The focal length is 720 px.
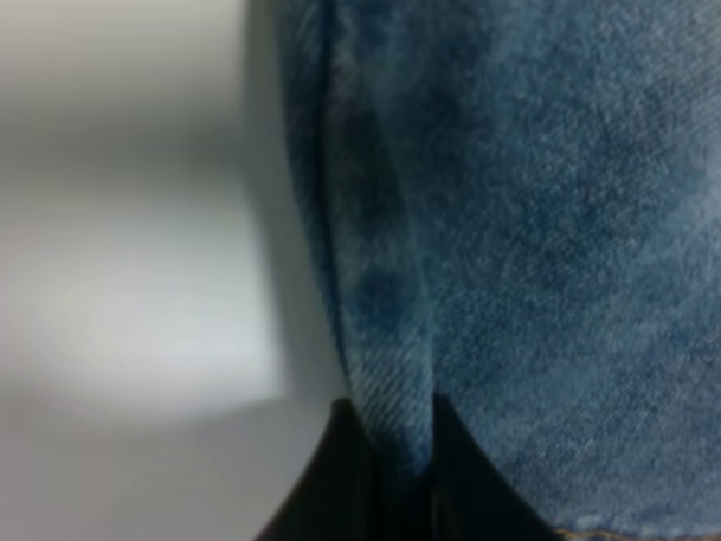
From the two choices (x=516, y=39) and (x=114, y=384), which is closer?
(x=516, y=39)

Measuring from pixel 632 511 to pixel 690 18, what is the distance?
0.102 meters

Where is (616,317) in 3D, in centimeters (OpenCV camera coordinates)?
(4.4, 0.8, 12.6)

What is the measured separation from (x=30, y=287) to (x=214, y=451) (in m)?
0.047

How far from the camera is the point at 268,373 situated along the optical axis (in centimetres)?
12.6

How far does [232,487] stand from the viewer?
0.140 metres

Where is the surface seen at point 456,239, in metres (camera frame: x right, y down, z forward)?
(0.015, -0.005, 0.112)

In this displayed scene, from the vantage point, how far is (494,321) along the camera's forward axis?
12.0 cm

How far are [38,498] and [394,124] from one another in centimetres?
9.3

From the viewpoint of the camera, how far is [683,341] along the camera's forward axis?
0.434ft

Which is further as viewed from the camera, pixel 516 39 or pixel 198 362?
pixel 198 362

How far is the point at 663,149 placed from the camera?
0.111 metres

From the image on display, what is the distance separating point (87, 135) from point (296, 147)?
0.089 feet

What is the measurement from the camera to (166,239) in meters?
0.106

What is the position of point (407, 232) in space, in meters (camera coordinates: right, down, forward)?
(0.007, -0.006, 0.108)

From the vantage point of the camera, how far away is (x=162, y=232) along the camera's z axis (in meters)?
0.105

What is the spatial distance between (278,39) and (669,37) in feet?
0.181

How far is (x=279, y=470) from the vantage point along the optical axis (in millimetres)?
141

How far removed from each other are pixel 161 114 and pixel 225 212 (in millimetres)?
17

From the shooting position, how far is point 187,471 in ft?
0.444

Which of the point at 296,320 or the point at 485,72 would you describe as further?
the point at 296,320
